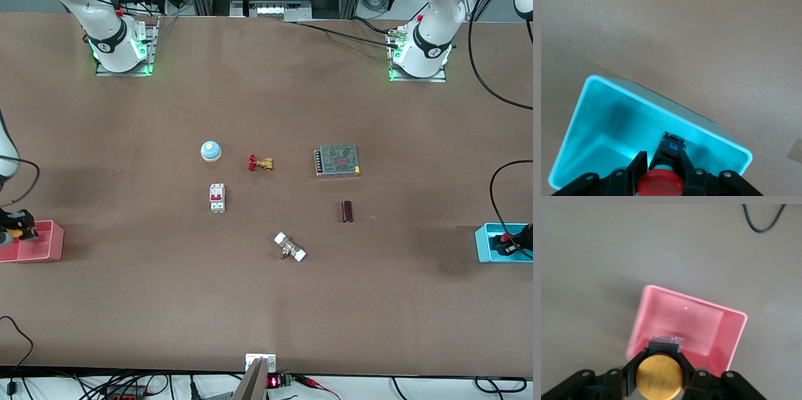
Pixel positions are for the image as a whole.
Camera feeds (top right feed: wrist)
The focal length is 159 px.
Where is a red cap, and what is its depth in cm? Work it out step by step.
Location: (660, 184)
Edges: (638, 182), (683, 182)
Size in pixels = 683 - 638 = 45 px
Physical size ~ 3.4 cm
Distance = focal length * physical size / size in pixels = 159 * 3.4 / 45 = 12.0 cm
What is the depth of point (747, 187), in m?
0.097
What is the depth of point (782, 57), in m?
0.177
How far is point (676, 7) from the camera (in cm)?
17.0
